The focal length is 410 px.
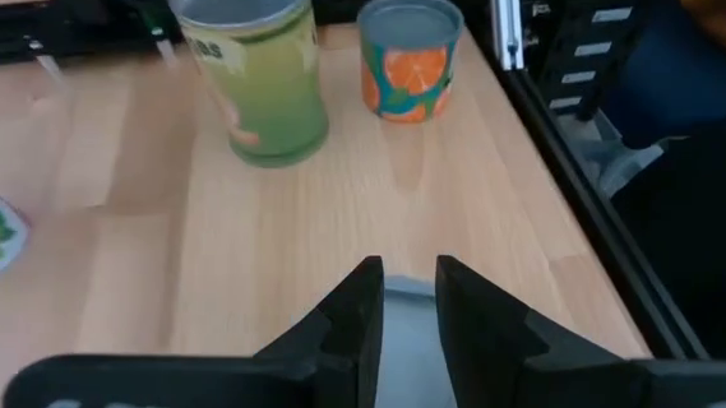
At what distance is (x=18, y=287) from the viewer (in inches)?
10.56

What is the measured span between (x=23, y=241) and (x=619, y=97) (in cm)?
89.5

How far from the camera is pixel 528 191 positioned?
0.30m

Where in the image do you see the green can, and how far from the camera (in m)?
(257,68), 0.201 m

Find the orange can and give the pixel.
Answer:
[411,55]

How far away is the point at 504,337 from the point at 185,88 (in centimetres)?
38.1

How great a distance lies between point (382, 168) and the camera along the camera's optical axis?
0.850ft

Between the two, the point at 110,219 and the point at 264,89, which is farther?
the point at 110,219

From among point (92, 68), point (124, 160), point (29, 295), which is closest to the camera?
point (29, 295)

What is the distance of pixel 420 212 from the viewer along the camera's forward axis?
240 mm

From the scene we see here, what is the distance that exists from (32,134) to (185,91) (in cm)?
12.8

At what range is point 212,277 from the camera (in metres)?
0.22

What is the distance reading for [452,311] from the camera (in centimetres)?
8.8

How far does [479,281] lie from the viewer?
8.9 centimetres

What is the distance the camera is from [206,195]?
0.825 ft

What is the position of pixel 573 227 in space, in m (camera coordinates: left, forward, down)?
(-0.148, 0.287, 0.017)

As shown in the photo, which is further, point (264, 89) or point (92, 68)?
point (92, 68)

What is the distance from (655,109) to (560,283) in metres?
0.64

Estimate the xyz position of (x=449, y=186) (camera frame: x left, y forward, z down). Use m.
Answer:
(-0.053, 0.251, -0.011)
